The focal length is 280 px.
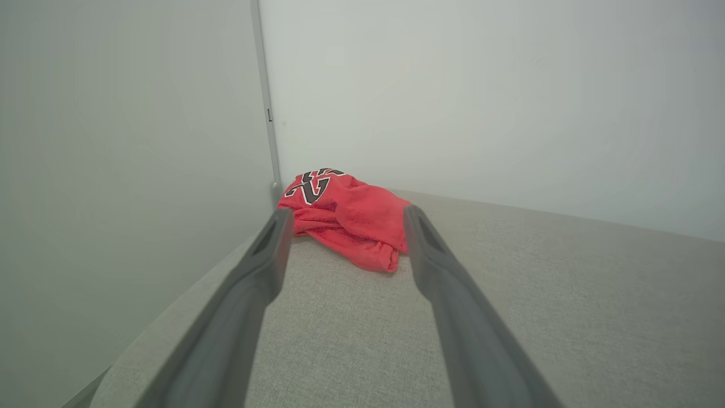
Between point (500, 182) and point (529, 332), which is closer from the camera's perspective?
point (529, 332)

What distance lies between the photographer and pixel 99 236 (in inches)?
18.44

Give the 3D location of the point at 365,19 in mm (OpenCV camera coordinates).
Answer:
(11, -412, 646)

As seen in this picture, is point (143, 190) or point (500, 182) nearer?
point (143, 190)

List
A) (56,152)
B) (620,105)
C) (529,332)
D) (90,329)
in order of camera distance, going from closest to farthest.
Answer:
(529,332)
(56,152)
(90,329)
(620,105)

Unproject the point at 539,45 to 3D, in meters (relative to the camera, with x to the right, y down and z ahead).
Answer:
(0.364, -0.305, 0.550)

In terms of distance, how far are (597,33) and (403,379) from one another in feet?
2.260

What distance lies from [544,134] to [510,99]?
107mm

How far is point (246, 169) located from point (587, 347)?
779mm

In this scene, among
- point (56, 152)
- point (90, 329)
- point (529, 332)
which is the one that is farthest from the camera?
point (90, 329)

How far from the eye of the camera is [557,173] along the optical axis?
2.040ft

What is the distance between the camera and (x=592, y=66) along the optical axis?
53.2 centimetres

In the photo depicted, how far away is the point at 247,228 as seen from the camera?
32.15 inches

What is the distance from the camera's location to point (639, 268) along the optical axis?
33.1cm

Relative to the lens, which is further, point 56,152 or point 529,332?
point 56,152

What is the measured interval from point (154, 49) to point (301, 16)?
34.9 centimetres

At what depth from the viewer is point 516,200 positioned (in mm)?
674

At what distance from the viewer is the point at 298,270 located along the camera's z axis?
0.345 meters

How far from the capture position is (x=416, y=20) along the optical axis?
24.00 inches

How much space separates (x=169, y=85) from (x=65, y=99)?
0.176m

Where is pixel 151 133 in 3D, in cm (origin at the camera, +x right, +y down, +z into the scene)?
(-40.4, -11.9, 52.7)

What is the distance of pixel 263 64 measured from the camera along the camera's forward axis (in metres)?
0.769

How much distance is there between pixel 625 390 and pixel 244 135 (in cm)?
82.1
